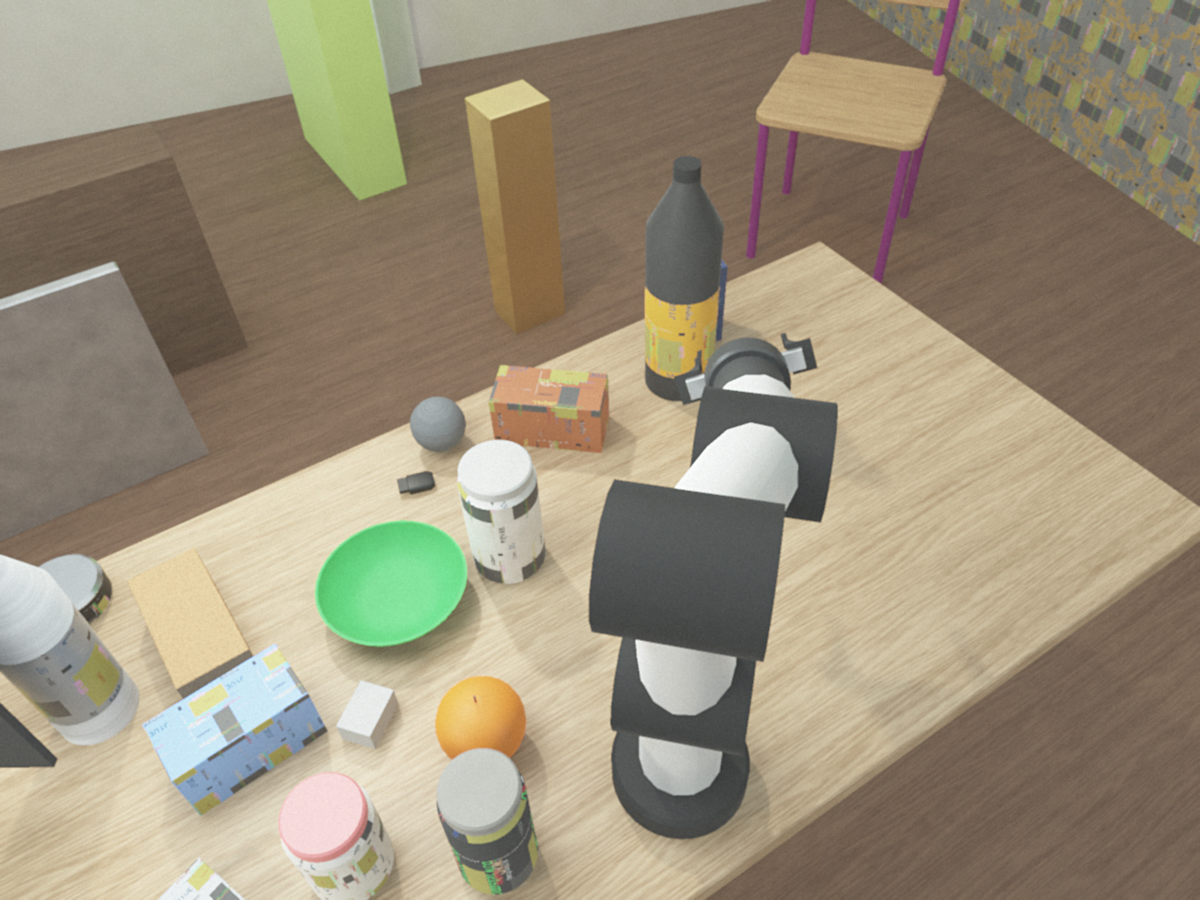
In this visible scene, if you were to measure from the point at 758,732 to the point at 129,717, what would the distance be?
609 millimetres

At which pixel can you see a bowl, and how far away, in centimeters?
[390,583], 101.5 centimeters

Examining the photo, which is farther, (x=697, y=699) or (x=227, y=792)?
(x=227, y=792)

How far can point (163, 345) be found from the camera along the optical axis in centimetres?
247.6

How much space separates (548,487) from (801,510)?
454 millimetres

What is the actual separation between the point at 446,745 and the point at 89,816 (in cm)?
33.6

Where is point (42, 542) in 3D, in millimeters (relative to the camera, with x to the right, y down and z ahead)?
(-1287, 214, 2169)

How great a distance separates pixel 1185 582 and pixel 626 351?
1.48 meters

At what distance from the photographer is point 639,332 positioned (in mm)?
1294

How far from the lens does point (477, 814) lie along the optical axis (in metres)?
0.70

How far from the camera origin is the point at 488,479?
3.007ft

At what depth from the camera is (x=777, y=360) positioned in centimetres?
82.9

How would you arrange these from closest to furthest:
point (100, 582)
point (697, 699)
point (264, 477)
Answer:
1. point (697, 699)
2. point (100, 582)
3. point (264, 477)

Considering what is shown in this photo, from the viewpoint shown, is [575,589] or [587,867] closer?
[587,867]

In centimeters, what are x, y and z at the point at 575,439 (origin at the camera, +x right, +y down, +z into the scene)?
(-2.9, -1.3, 113.0)

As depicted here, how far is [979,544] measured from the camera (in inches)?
40.64

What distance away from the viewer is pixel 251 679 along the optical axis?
861 millimetres

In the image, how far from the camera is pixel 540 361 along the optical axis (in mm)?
2546
